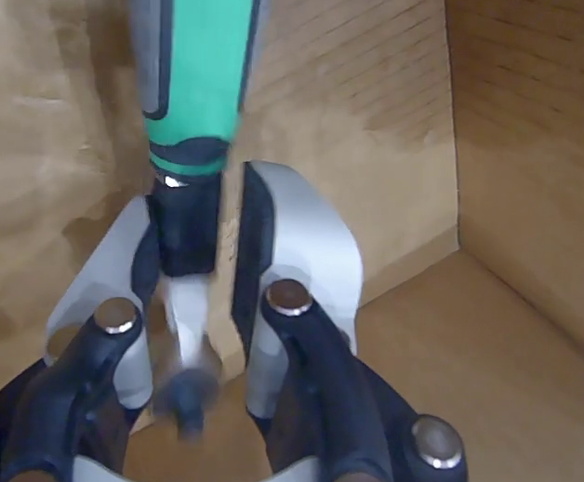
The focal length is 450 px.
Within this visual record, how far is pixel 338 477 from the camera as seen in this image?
68 mm

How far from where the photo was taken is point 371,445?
2.81 inches

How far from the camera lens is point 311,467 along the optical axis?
0.071 meters

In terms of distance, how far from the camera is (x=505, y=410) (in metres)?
0.211
